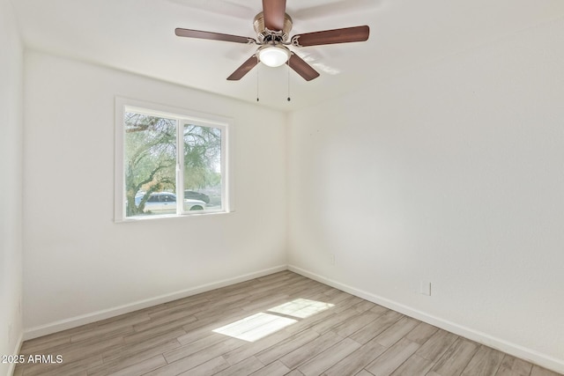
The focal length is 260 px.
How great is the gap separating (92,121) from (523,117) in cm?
370

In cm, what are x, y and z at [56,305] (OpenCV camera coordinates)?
(-202, 105, 231)

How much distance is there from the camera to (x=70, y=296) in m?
2.37

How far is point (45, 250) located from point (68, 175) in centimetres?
68

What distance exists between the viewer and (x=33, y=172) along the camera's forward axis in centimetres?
221

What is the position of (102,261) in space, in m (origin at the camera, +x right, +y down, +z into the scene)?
(-1.76, 0.72, 2.53)

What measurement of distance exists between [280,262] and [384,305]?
1648 mm

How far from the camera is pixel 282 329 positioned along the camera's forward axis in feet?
7.75

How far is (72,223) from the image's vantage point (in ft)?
7.82

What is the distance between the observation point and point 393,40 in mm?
2055

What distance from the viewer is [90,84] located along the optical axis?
8.07 feet

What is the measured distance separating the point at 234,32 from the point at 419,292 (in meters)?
2.86

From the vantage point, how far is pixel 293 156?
3.93 meters

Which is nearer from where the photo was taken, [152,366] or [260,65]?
[152,366]

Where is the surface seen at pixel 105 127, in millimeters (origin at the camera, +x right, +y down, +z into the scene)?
(-1743, -600, 2543)

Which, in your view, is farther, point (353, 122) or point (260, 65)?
point (353, 122)

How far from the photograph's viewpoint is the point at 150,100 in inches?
110

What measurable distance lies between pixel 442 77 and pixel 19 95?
3579 millimetres

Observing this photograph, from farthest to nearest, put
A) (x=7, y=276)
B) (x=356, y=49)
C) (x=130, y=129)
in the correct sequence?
(x=130, y=129) > (x=356, y=49) > (x=7, y=276)

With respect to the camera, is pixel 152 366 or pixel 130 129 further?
pixel 130 129

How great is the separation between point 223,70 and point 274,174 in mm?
1713

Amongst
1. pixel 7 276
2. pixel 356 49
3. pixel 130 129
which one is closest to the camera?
pixel 7 276

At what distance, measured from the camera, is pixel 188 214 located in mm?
3109
